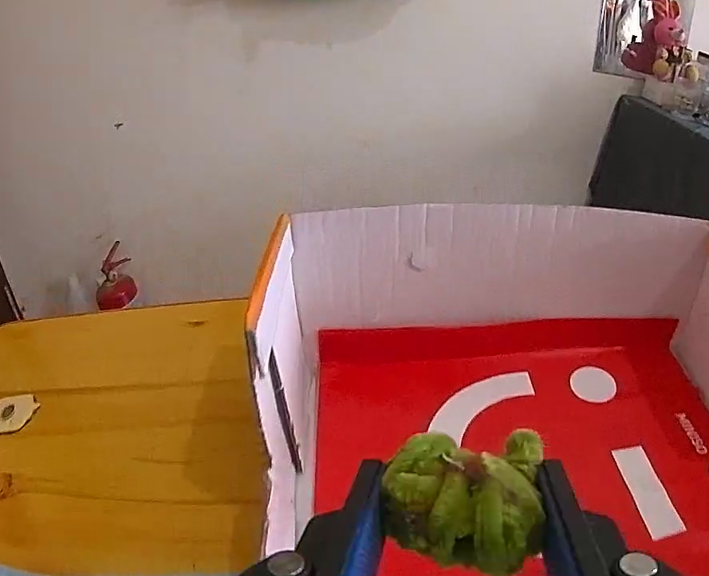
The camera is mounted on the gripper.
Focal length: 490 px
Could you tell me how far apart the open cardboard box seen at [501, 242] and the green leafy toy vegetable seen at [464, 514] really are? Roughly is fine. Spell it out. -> two hundred seventeen millimetres
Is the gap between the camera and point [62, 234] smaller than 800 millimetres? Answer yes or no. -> no
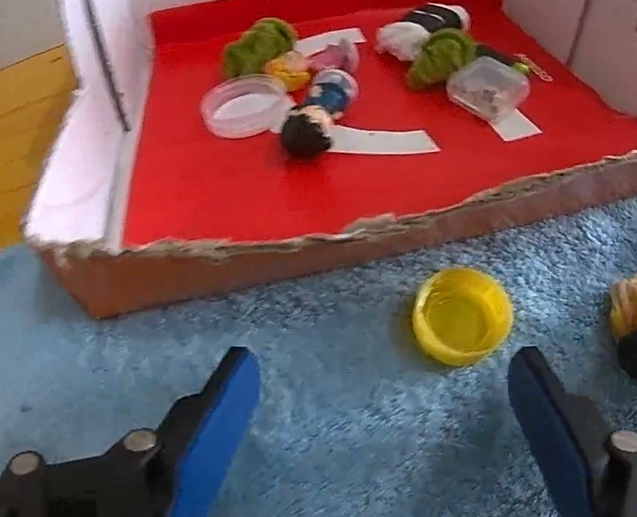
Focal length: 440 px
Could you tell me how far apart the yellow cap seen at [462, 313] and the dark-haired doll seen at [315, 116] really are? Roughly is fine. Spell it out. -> ninety-three millimetres
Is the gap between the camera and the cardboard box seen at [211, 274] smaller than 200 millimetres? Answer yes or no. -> yes
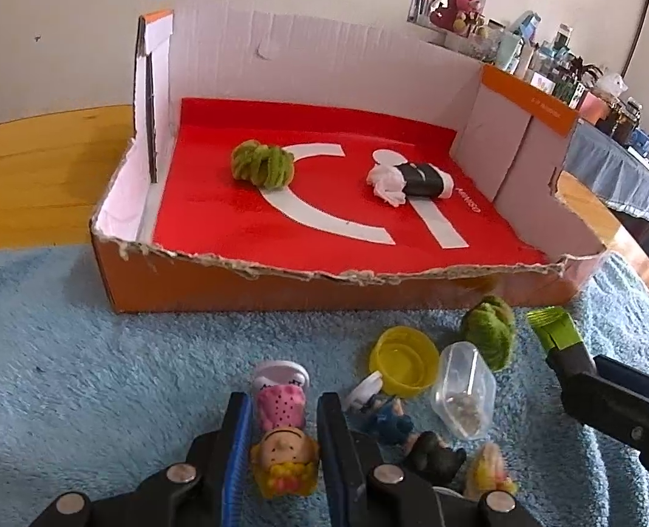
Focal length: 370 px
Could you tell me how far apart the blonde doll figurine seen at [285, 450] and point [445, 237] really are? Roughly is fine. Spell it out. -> one hundred eighty millimetres
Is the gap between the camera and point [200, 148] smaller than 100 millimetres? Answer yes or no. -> no
